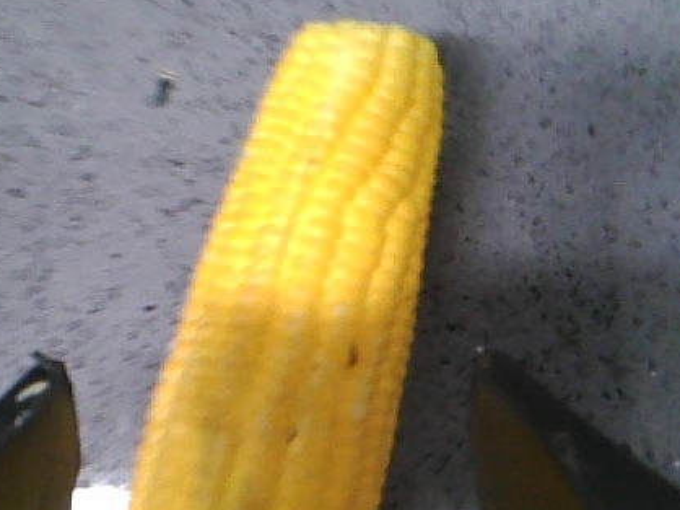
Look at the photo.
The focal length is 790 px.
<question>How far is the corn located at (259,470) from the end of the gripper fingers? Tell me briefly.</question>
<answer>The distance from the fingertips to the corn located at (259,470) is 3.6 centimeters.</answer>
